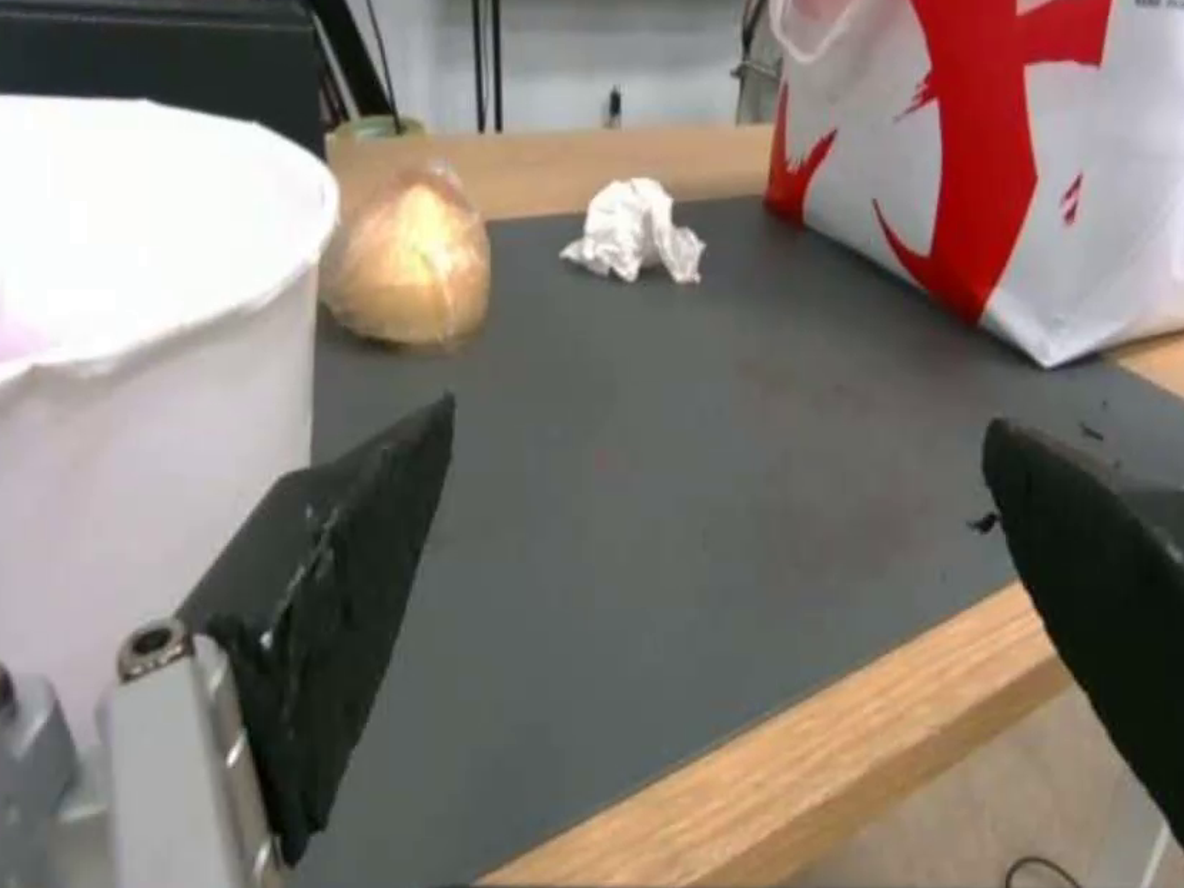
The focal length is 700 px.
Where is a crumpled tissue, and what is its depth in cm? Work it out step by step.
Position in the image: (631, 230)
Opposite edges: (583, 221), (702, 239)
Size in the image = sqrt((702 - 583)^2 + (239 - 221)^2) = 120 px
Physical size ≈ 8.0 cm
Depth = focal length * physical size / size in the image = 700 * 8.0 / 120 = 46.7 cm
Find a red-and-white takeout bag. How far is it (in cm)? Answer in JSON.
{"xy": [1064, 110], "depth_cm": 37.3}
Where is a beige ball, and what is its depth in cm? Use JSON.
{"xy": [407, 260], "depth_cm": 35.0}
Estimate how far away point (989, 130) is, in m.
0.394
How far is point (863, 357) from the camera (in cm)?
40.9
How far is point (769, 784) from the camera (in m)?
0.200
